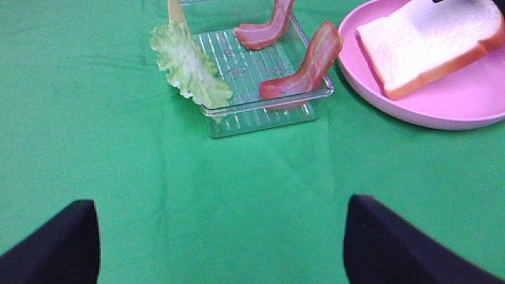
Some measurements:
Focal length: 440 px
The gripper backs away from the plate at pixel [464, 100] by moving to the left.
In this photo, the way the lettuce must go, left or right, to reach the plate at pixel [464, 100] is right.
